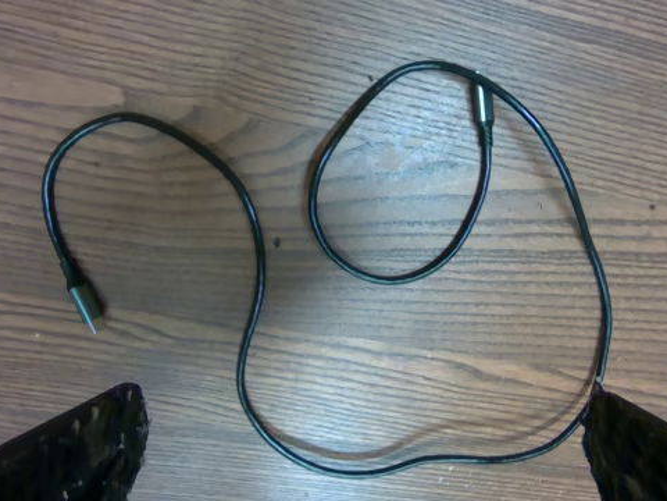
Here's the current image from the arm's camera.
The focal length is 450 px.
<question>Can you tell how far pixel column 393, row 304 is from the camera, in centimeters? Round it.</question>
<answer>Looks like 28 centimeters.</answer>
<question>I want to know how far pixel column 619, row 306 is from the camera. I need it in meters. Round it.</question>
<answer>I'd estimate 0.29 meters.</answer>
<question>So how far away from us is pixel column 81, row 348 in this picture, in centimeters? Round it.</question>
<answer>I'd say 28 centimeters.</answer>
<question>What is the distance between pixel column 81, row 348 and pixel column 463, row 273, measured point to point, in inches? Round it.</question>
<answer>Estimated: 9 inches.</answer>
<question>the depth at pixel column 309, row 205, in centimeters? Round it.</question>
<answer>26 centimeters from the camera.</answer>
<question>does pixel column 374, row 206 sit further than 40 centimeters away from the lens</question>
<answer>No.</answer>
